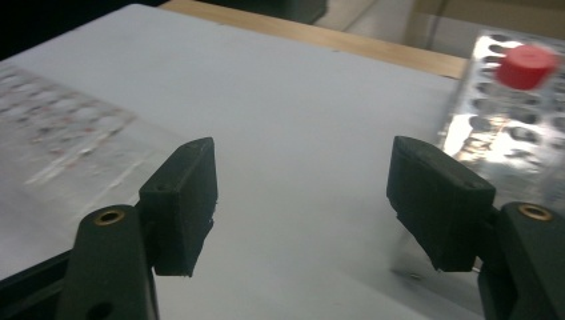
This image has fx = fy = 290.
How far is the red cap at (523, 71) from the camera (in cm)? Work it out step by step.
Actual size ≈ 2.2 cm
Opposite edges: (516, 89), (536, 45)
Size in pixels = sqrt((536 - 516)^2 + (89 - 45)^2) = 48 px
Distance from the camera = focal length * actual size / size in pixels = 290 * 2.2 / 48 = 13.3 cm
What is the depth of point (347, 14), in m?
2.157
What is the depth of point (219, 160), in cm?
27.1
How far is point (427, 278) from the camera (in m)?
0.182
